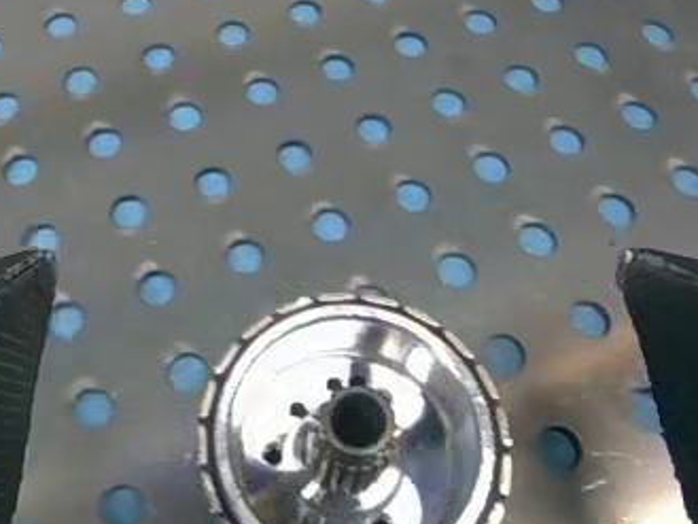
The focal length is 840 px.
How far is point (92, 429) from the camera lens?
0.460 feet

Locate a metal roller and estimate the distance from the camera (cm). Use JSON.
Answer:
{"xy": [353, 452], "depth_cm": 10.9}

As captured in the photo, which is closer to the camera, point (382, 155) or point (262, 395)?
point (262, 395)

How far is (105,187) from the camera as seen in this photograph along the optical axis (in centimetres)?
16.0

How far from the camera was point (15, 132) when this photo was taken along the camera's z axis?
16.3 cm

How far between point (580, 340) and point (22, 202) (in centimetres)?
10.6

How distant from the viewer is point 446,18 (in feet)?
0.602

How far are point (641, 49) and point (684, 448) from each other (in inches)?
4.37

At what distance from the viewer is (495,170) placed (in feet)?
0.559

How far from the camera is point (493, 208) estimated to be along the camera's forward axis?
0.165 meters

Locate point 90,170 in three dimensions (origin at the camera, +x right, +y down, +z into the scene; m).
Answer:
(-0.051, -0.018, 0.161)

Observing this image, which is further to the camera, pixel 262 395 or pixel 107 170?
pixel 107 170

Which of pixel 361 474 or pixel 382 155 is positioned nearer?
pixel 361 474

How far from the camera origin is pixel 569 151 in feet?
0.567

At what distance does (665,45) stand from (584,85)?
0.066 ft

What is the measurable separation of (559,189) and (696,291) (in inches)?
3.05

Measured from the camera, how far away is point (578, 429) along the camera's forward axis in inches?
5.78

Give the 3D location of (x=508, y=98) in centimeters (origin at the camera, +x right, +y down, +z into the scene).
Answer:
(3.3, -3.4, 17.7)
